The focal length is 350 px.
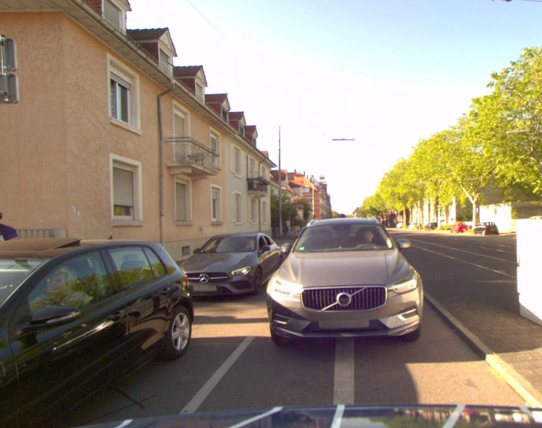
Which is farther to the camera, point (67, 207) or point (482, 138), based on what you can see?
point (482, 138)

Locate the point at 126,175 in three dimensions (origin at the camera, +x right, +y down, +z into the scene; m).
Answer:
(-4.75, -1.30, 13.52)

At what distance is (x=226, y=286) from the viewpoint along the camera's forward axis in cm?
760

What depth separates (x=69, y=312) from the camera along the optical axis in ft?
11.1

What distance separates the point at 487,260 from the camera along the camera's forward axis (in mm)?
12084

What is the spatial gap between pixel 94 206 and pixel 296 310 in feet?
31.3

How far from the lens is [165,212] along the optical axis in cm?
1559

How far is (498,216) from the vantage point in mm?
42064

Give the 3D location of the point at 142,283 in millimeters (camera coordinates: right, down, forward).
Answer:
(-1394, 799, 4387)

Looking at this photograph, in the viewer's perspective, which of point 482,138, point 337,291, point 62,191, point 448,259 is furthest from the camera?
point 482,138

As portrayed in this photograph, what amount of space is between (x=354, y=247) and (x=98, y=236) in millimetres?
8128

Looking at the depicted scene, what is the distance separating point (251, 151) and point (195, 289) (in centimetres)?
2150

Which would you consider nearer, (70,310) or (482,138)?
(70,310)

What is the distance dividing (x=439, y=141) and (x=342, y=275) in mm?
47898

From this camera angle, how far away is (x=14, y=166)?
424 inches

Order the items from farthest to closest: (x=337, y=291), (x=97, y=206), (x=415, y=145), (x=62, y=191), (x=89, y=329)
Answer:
(x=415, y=145) > (x=97, y=206) > (x=62, y=191) > (x=337, y=291) > (x=89, y=329)

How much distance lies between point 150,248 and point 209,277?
7.28 m

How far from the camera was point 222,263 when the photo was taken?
823 centimetres

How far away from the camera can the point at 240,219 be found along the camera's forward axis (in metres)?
26.1

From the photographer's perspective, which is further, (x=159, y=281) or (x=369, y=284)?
(x=159, y=281)

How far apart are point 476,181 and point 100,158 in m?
49.0

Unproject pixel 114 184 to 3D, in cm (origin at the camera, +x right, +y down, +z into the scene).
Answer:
(-486, -92, 1286)

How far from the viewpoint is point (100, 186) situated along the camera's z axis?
11930 mm
